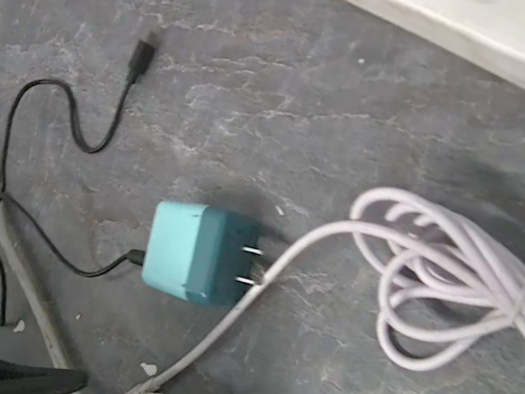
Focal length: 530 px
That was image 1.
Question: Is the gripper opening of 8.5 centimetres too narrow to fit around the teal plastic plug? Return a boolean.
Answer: False

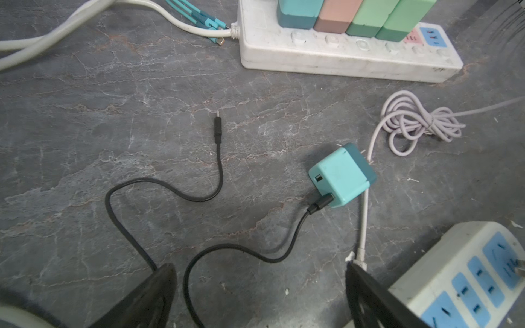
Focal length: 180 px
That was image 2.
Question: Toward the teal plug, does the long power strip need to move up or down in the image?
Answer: Down.

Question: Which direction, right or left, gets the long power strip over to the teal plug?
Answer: Left.

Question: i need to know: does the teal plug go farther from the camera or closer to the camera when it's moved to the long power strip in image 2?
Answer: Farther.

